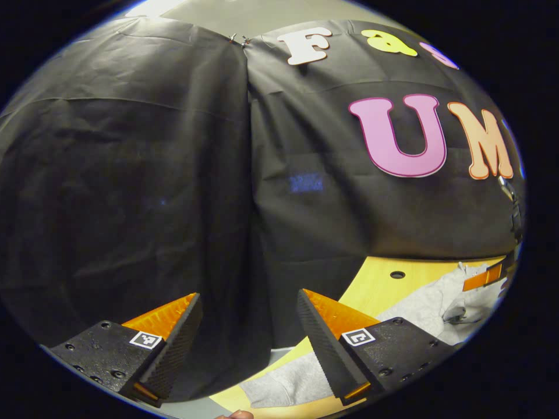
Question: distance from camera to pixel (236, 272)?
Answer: The depth is 52.6 cm.

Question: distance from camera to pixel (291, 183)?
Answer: The depth is 66.1 cm.

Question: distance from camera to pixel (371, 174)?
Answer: The depth is 55.9 cm.

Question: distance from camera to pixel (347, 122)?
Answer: The depth is 54.4 cm.

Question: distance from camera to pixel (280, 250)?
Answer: The depth is 69.4 cm.

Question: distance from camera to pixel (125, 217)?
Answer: The depth is 23.8 cm.

